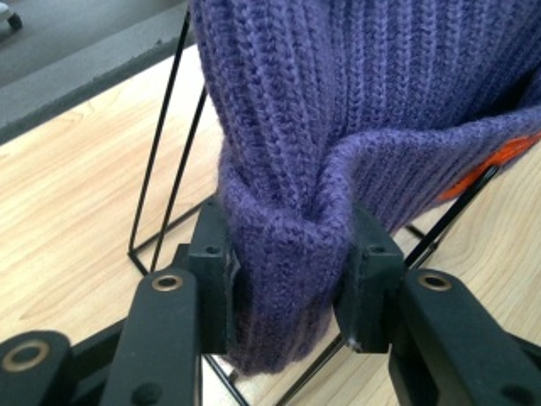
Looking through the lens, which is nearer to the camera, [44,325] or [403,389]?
[403,389]

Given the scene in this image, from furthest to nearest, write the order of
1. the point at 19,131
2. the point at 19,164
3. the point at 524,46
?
the point at 19,131 > the point at 19,164 > the point at 524,46

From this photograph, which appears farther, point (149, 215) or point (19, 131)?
point (19, 131)

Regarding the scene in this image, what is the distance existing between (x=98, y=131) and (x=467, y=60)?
1.167 feet

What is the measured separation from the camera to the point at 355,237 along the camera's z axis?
0.080 metres

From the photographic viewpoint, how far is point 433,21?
0.084 m

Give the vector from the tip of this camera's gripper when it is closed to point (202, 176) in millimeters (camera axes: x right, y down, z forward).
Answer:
(-64, -32, 222)

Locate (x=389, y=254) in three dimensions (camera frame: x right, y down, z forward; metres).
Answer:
(0.023, 0.010, 0.073)

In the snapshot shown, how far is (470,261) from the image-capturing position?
299 mm

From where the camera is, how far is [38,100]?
3.981 ft

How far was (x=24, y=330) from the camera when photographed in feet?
0.827

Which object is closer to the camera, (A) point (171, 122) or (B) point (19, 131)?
(A) point (171, 122)

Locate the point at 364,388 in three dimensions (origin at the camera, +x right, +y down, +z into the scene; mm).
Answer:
(61, 121, 245)

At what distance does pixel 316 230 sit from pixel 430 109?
45 mm

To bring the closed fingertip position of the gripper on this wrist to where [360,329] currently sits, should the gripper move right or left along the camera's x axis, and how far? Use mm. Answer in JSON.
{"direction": "right", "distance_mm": 18}

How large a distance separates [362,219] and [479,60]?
0.153 feet

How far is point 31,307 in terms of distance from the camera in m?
0.262

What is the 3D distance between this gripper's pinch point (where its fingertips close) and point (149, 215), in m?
0.223

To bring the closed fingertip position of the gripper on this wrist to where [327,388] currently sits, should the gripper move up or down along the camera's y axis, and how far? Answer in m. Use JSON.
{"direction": "down", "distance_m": 0.114}

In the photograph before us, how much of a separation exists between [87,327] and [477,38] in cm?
27.9

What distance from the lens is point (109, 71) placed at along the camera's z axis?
4.288 ft

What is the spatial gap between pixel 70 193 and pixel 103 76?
3.783 ft

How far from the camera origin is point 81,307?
26.4 cm

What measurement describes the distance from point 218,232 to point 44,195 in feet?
1.001

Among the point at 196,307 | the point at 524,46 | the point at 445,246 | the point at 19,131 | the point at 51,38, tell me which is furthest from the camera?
the point at 51,38

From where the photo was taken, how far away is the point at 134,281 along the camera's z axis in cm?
27.7

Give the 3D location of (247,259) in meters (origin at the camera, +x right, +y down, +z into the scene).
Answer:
(-0.005, 0.012, 0.078)
